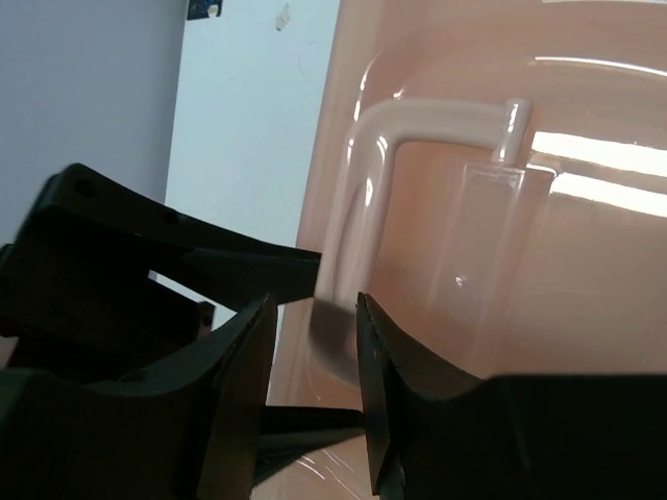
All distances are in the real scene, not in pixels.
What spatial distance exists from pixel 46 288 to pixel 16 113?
24.67 inches

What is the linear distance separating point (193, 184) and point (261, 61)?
0.241 meters

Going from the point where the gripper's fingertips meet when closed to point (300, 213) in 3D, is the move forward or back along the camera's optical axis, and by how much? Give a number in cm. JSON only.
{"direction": "forward", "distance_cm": 35.9}

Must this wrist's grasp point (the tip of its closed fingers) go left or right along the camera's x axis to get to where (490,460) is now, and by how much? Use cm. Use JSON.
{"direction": "right", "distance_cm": 2.0}

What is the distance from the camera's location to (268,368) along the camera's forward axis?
0.423 feet

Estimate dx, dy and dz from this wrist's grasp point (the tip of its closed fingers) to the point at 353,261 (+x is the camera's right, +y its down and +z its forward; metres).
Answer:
(0.014, -0.014, 0.001)

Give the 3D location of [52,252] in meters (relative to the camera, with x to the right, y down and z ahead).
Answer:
(-0.101, -0.001, 0.145)

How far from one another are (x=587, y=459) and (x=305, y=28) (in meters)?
0.546

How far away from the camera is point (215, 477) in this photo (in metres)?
0.076

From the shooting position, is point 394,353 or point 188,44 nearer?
point 394,353

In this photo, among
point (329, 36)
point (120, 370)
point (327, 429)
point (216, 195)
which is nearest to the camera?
point (327, 429)

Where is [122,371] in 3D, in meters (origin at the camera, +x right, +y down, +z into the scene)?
(-0.081, 0.044, 0.155)

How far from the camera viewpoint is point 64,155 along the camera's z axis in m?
0.654

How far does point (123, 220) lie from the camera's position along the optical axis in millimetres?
152

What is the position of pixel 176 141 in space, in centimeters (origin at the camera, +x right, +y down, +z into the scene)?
(-28.0, -20.5, 72.3)

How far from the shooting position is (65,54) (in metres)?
0.613

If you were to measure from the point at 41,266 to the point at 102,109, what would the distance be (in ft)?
2.137

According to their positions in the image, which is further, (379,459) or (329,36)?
(329,36)

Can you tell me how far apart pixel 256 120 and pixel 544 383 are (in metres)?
0.576

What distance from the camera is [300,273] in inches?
6.62

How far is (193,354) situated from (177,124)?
0.721 metres

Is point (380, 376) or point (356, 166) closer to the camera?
point (380, 376)

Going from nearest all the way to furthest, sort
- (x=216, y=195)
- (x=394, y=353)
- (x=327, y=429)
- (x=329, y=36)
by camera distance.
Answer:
(x=394, y=353) < (x=327, y=429) < (x=329, y=36) < (x=216, y=195)

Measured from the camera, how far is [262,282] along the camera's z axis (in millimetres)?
174

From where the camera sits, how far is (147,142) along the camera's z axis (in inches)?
29.11

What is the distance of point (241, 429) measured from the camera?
9.3 centimetres

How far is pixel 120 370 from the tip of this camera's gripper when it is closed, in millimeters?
80
